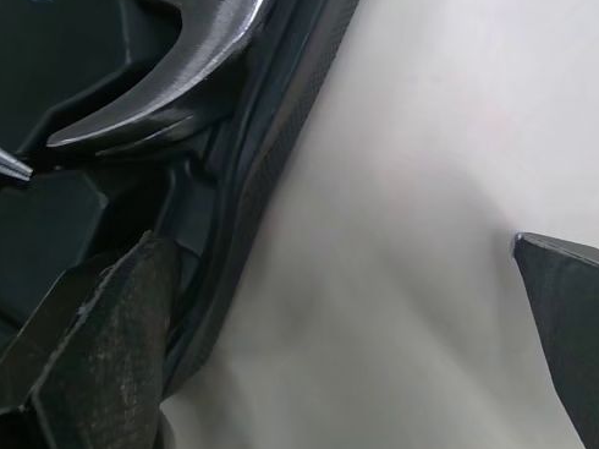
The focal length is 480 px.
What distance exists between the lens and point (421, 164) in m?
0.114

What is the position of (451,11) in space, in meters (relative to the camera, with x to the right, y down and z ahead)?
(0.036, -0.050, 0.111)

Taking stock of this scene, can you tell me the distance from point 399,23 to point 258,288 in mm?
76

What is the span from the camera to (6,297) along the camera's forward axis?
11.4cm

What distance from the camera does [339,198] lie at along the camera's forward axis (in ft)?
0.397

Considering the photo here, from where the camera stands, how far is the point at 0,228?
11.3cm

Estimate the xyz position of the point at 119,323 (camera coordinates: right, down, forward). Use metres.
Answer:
(-0.025, 0.014, 0.069)

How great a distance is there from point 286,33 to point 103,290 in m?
0.062

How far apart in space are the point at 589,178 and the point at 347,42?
6.4 centimetres

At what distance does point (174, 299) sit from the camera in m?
0.111

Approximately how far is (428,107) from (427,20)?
2.1 centimetres

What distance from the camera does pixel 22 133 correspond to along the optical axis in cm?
11.3

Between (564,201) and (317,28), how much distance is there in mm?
65

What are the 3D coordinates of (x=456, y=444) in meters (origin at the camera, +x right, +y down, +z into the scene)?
(0.037, 0.052, 0.114)

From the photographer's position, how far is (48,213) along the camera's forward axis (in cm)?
10.9

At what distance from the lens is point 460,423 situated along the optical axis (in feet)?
0.373

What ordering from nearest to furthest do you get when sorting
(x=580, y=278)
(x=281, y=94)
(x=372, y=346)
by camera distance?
(x=580, y=278) → (x=281, y=94) → (x=372, y=346)

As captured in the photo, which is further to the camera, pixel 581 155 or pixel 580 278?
pixel 581 155

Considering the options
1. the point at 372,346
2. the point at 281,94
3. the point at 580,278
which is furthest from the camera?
the point at 372,346

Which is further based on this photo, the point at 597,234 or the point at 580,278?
the point at 597,234

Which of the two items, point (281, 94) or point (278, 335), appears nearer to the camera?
point (281, 94)

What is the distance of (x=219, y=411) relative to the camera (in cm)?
13.8

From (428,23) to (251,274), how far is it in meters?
0.078
